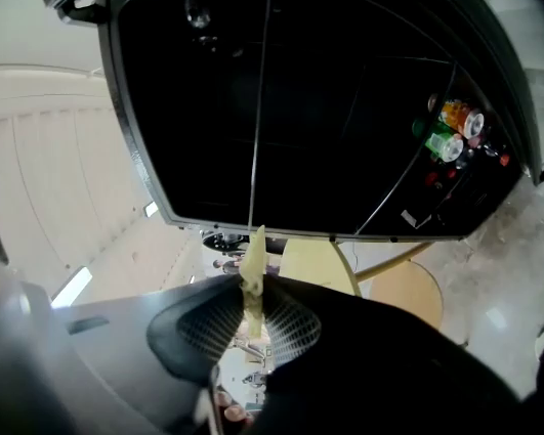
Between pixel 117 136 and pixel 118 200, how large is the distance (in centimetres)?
95.2

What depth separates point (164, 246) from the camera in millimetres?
3159

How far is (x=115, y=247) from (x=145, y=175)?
253.1 cm

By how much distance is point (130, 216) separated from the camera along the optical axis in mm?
1957

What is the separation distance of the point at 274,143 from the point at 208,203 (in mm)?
294

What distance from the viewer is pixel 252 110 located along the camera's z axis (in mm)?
370

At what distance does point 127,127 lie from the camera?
0.123 meters

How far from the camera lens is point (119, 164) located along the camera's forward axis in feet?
5.088

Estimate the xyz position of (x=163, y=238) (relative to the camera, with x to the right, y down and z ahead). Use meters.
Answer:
(-2.506, 0.558, 3.096)

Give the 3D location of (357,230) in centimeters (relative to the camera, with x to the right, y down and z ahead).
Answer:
(16.7, 2.8, 28.9)

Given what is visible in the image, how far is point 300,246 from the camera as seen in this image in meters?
0.515

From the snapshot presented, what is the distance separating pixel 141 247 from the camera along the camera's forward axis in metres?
2.323

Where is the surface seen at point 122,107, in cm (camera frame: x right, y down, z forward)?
(-17.1, -12.3, 10.2)

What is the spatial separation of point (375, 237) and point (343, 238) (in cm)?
7.6

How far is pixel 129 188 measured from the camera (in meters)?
1.860

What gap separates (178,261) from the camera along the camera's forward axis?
3.870m
